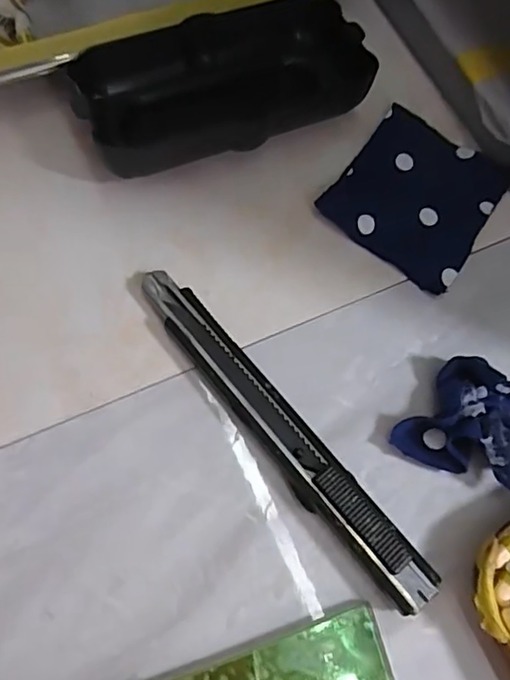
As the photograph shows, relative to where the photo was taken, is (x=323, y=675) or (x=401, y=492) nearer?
(x=323, y=675)

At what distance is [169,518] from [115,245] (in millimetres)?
99

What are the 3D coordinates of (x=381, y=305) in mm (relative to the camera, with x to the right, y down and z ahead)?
(47, -13, 207)

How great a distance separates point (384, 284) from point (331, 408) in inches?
2.10

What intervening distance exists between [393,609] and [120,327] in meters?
0.126

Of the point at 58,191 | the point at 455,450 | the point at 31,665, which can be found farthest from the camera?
the point at 58,191

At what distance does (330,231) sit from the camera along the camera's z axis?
0.216 metres

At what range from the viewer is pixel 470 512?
0.596ft

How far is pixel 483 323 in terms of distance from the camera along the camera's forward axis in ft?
0.680

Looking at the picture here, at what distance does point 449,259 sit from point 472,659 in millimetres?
135

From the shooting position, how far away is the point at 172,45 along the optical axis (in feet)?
0.716

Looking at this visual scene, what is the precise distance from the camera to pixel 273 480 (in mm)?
179

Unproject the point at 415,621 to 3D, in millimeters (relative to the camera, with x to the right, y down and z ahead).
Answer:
(48, 84, 168)

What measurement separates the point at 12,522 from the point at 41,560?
0.015 meters

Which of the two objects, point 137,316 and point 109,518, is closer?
point 109,518

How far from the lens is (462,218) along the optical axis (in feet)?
0.730

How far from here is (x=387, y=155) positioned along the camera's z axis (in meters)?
0.231

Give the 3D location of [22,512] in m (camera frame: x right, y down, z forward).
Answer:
(-0.070, 0.052, 0.171)

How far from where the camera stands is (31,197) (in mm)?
213

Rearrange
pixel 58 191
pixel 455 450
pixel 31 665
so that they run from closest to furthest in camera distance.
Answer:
1. pixel 31 665
2. pixel 455 450
3. pixel 58 191

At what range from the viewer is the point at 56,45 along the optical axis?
8.47 inches

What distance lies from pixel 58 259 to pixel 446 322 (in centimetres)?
14.3

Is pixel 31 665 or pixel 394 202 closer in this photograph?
pixel 31 665
